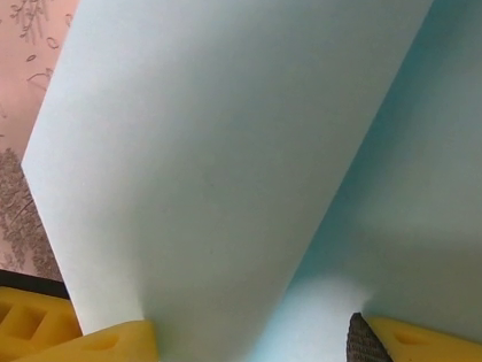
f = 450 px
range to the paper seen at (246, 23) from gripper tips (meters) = 0.06
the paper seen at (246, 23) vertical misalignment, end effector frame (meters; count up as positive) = 0.06
